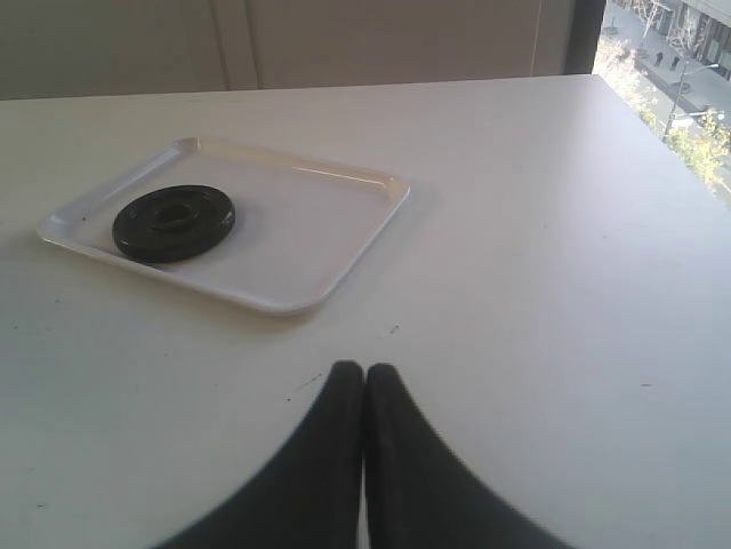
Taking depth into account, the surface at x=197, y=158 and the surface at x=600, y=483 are 46.9 centimetres apart.
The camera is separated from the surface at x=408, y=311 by 37.8 centimetres.
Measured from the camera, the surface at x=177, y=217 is 45.9 centimetres away.
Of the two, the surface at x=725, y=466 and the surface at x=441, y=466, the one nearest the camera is the surface at x=441, y=466.
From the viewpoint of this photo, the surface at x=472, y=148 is 56.8 centimetres away.
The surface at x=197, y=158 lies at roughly 58.4 centimetres from the camera.
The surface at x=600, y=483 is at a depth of 27.2 centimetres.
